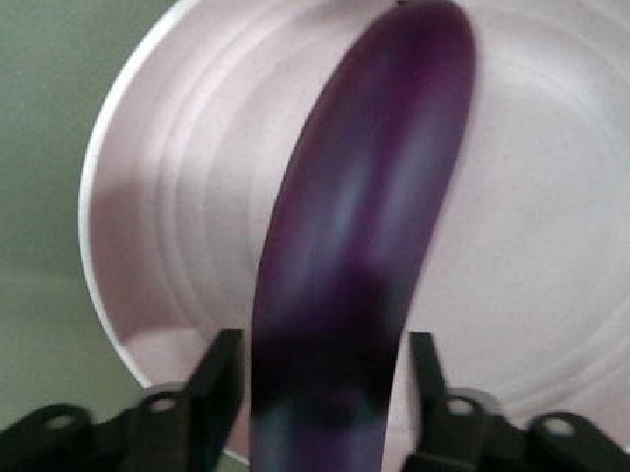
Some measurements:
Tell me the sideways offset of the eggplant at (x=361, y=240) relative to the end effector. Estimate: 0.011 m right.
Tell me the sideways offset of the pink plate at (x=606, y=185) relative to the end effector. Estimate: 0.084 m right.
